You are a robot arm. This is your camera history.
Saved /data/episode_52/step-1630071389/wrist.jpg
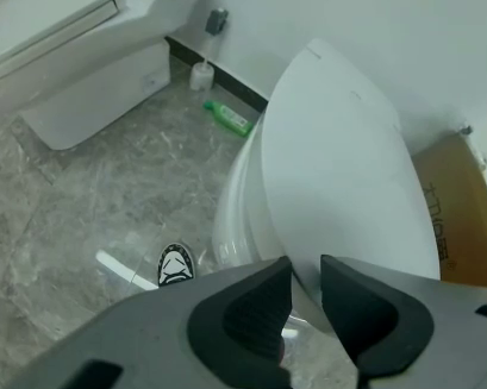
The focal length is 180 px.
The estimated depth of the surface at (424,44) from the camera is 26.8 centimetres.
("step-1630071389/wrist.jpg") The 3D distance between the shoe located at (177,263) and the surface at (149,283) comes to 10.8 centimetres.
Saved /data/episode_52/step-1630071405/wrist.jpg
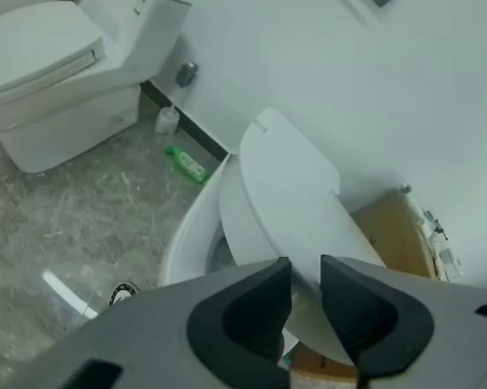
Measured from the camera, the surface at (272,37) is 51.2 centimetres away.
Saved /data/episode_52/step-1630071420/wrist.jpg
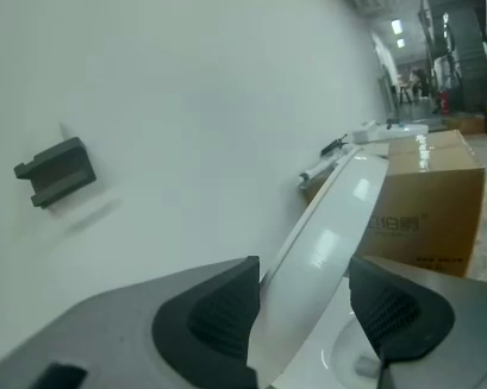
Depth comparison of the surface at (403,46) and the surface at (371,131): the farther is the surface at (403,46).
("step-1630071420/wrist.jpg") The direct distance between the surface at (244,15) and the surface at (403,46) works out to 439.7 centimetres.
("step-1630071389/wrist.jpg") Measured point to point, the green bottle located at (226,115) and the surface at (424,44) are 83.5 centimetres apart.
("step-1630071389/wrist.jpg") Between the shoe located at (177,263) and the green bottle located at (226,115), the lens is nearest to the shoe.
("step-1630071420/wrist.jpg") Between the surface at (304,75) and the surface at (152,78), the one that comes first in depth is the surface at (152,78).
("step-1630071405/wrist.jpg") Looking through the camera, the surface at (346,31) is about 38.9 centimetres away.
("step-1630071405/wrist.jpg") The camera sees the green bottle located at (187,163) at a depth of 87.5 centimetres.
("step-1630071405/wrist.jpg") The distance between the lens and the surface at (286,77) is 59.3 centimetres.
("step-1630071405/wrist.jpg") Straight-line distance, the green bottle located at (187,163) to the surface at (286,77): 58.5 centimetres.
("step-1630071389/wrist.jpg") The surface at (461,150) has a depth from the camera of 36.1 centimetres.
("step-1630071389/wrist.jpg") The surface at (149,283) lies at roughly 53.7 centimetres from the camera.
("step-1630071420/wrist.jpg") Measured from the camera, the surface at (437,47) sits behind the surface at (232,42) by 85.1 centimetres.
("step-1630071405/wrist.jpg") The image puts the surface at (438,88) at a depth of 33.2 centimetres.
